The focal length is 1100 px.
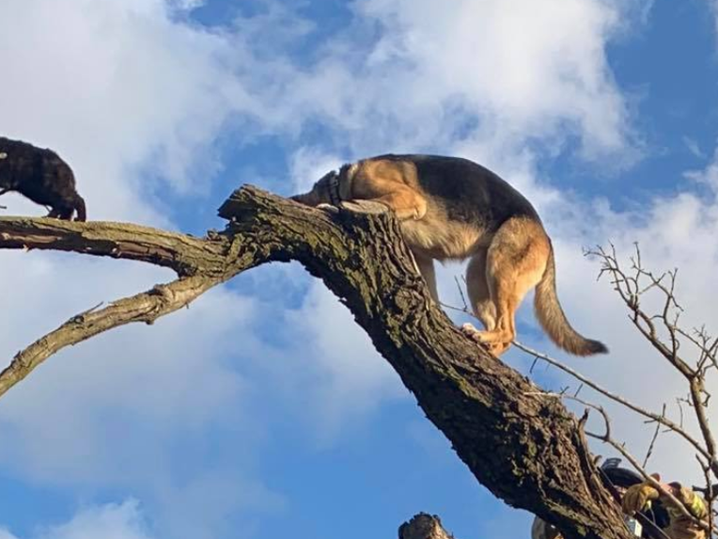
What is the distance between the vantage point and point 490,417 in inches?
209

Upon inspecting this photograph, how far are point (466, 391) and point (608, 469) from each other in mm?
1219

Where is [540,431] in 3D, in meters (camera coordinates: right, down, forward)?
(0.87, 0.77, 5.29)

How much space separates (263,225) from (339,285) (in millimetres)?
507

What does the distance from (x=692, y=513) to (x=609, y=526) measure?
39 centimetres

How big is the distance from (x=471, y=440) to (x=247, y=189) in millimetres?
1764

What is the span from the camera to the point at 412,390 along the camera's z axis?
554 cm

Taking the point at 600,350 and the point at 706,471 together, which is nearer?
the point at 706,471

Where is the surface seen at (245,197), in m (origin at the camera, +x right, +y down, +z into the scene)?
(-0.60, -0.38, 5.82)

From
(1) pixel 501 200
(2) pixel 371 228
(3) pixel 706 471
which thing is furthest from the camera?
(1) pixel 501 200

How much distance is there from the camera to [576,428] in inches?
212

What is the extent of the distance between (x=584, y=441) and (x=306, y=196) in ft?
10.4

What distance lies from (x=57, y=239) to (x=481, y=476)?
2366mm

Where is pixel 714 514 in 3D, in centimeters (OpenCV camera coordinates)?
(159, 109, 496)

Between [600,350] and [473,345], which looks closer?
[473,345]

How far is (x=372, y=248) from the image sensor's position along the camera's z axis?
5646 mm

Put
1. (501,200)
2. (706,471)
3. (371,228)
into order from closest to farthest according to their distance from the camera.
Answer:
(706,471) < (371,228) < (501,200)

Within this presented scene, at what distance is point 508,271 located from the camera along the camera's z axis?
7.34 metres

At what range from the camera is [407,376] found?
18.1 ft

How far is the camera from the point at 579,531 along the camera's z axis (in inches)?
211

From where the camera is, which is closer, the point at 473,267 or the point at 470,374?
the point at 470,374

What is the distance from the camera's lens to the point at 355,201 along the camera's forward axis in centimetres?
633

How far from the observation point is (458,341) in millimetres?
5508
